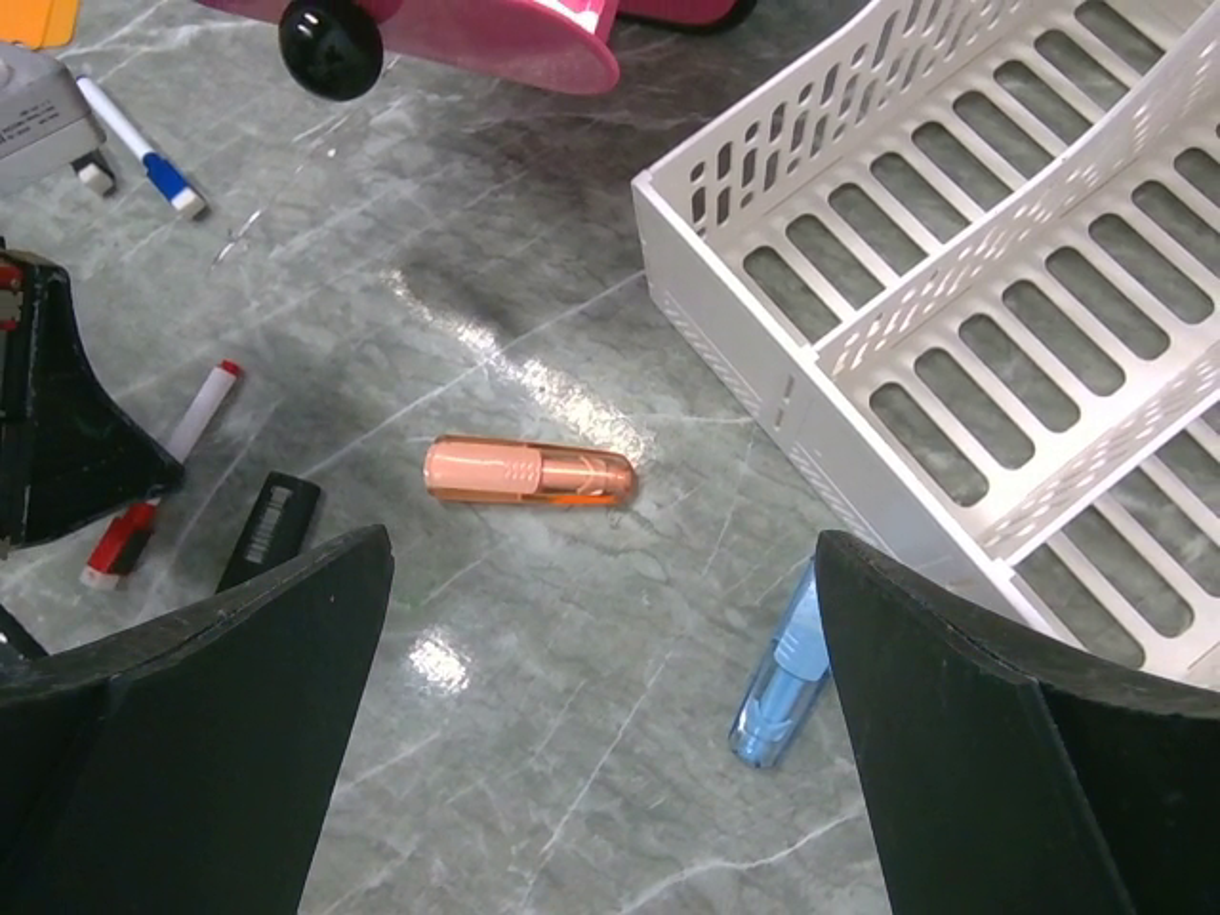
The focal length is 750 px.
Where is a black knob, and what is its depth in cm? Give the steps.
Location: (332, 52)
Endpoints: (281, 50), (382, 50)
Span in pixels = 382 - 281 = 101 px
True span ~ 3.0 cm
Distance = focal length * true span / span in pixels = 750 * 3.0 / 101 = 22.3 cm
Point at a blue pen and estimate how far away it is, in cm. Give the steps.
Location: (790, 677)
Endpoints: (765, 654), (823, 683)
Span in pixels = sqrt((823 - 765)**2 + (683 - 654)**2) = 65 px
True span ~ 2.3 cm
Distance = focal length * true span / span in pixels = 750 * 2.3 / 65 = 26.5 cm
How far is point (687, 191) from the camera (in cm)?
26.6
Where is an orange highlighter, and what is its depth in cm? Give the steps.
Location: (467, 467)
Endpoints: (424, 466), (635, 482)
Span in pixels = sqrt((635 - 424)**2 + (482 - 466)**2) = 212 px
True span ~ 8.7 cm
Distance = focal length * true span / span in pixels = 750 * 8.7 / 212 = 30.8 cm
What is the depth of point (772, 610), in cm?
29.2
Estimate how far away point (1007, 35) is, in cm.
33.2
